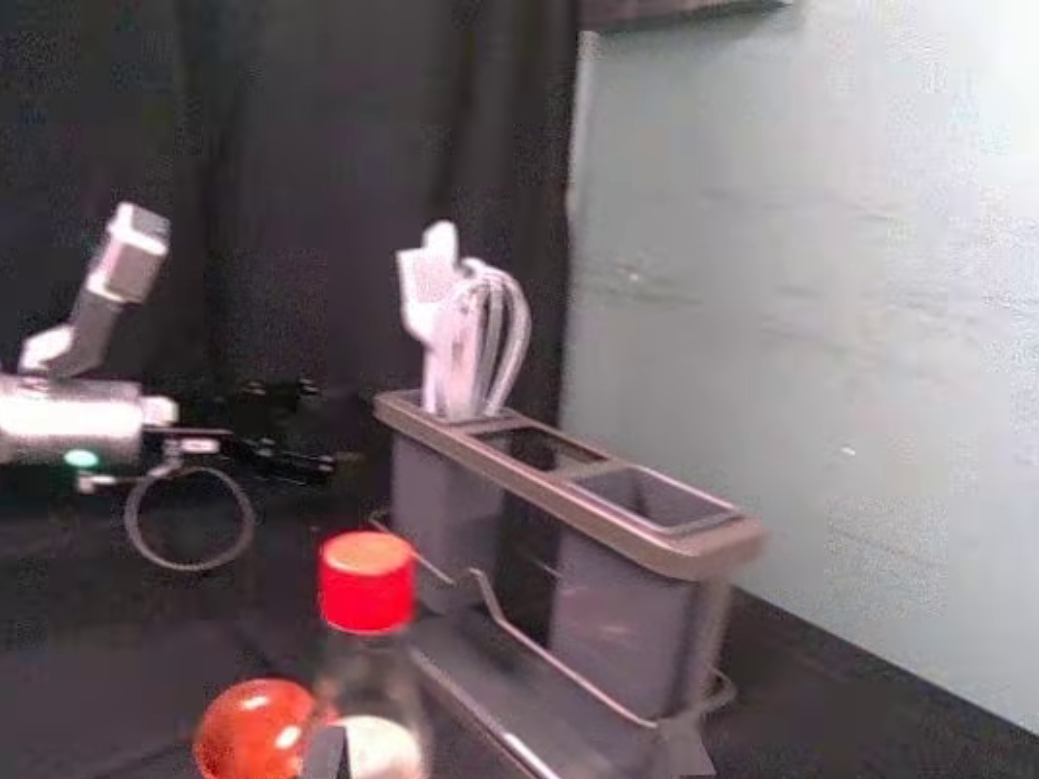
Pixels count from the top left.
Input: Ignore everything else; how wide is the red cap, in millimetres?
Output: Roughly 30mm.
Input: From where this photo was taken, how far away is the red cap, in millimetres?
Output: The camera is 238mm from the red cap.
